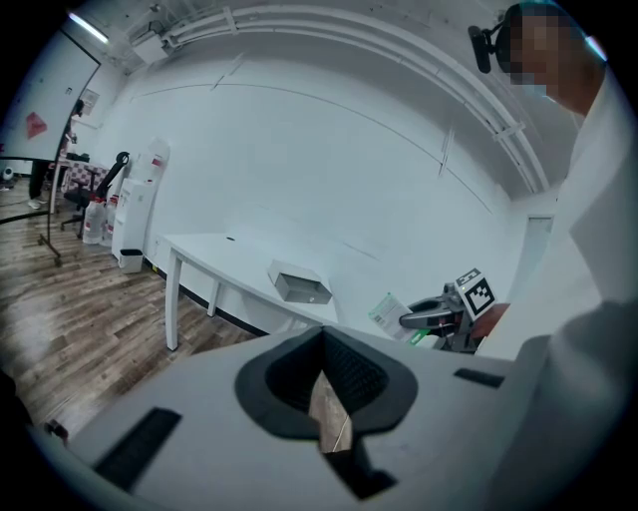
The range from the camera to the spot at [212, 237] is 32.4 in.
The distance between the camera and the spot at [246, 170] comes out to 39.9 in.
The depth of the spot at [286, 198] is 41.4 in.
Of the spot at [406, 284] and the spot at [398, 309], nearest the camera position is the spot at [398, 309].
